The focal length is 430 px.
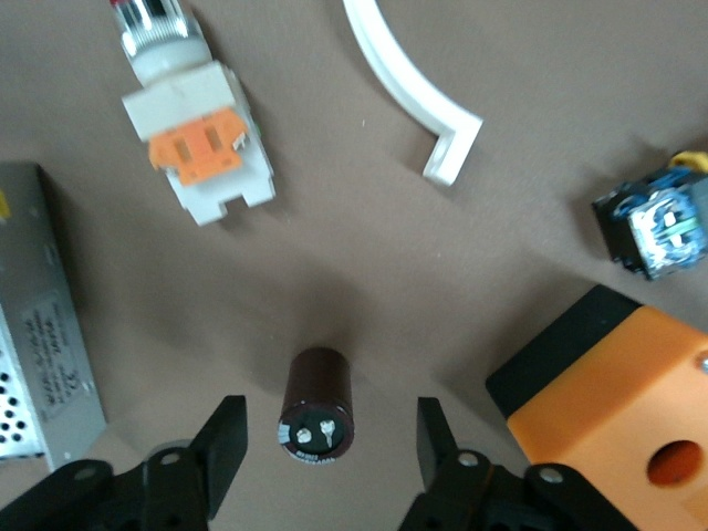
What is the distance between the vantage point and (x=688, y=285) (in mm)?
205

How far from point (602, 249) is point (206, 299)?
18.4 cm

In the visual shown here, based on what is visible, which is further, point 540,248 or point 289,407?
point 540,248

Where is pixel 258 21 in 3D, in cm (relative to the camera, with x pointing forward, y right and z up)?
(16.5, -3.8, 9.6)

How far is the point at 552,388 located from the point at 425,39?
15.3cm

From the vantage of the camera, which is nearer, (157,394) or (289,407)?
(289,407)

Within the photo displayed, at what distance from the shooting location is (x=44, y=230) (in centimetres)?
17.7

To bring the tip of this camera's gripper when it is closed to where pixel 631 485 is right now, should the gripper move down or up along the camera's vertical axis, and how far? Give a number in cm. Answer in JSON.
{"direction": "down", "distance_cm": 1.9}

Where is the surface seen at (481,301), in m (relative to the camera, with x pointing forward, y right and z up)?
(0.202, 0.059, -0.015)

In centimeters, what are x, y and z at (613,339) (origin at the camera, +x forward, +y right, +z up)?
(17.5, 10.5, -2.8)

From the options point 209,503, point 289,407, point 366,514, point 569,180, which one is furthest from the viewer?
point 366,514

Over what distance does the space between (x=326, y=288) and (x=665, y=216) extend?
5.59 inches

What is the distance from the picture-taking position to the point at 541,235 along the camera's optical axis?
0.195 m

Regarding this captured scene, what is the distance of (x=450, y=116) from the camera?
0.156 m

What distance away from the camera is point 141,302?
193 millimetres

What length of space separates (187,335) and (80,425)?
5.9 centimetres

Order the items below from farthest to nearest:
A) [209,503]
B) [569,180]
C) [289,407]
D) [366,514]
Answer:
1. [366,514]
2. [569,180]
3. [289,407]
4. [209,503]

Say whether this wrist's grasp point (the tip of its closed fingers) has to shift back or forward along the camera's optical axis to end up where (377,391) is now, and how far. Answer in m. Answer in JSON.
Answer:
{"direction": "forward", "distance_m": 0.049}

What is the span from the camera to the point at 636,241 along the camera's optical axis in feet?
0.566

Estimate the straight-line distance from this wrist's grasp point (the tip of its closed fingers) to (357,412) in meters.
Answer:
0.053

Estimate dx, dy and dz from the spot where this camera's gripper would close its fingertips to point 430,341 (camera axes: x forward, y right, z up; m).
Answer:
(0.043, 0.046, 0.028)

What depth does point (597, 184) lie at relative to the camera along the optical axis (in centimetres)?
18.9

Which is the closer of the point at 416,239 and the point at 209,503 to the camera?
the point at 209,503

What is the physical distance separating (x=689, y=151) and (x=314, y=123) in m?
0.164

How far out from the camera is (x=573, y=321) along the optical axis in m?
0.198

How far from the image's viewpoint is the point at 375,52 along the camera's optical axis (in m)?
0.155

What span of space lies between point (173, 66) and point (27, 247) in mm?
92
